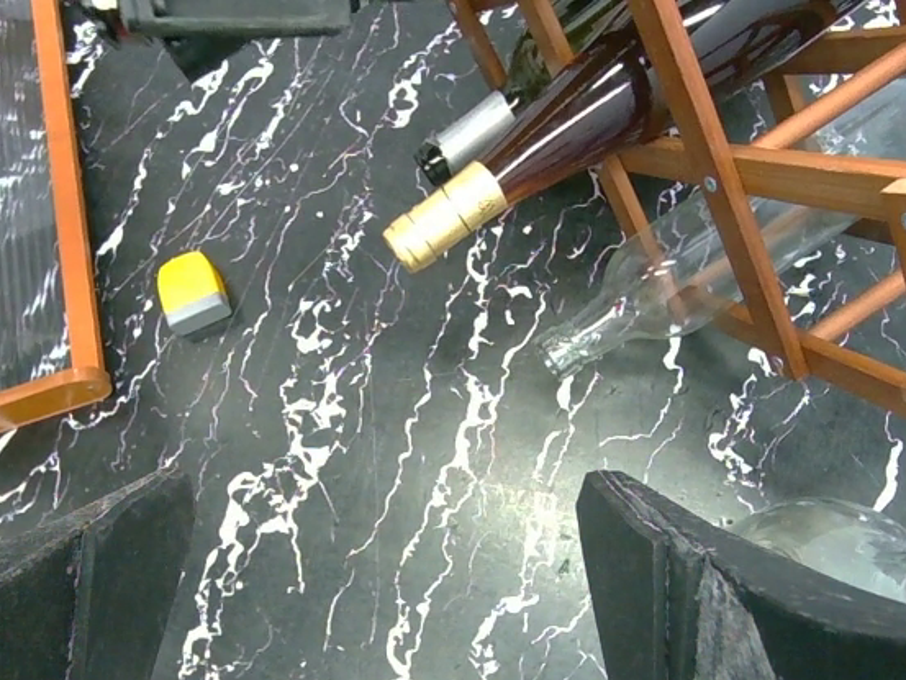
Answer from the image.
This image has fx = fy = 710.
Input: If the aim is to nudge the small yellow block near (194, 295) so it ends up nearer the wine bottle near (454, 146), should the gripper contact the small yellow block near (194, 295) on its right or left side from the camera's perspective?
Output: left
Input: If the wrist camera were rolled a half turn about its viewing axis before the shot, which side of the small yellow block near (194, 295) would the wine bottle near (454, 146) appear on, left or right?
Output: left
